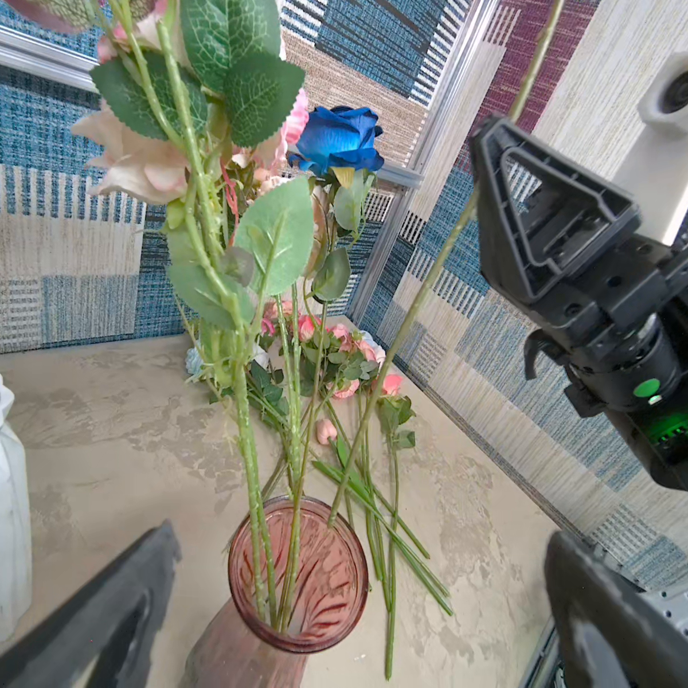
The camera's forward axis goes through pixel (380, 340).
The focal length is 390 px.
Compute the offset of the deep blue rose from the fingertips (where they meet when closed) in the camera frame, x right, y down, z forward, in meters.
=> -0.014, -0.173, 0.167
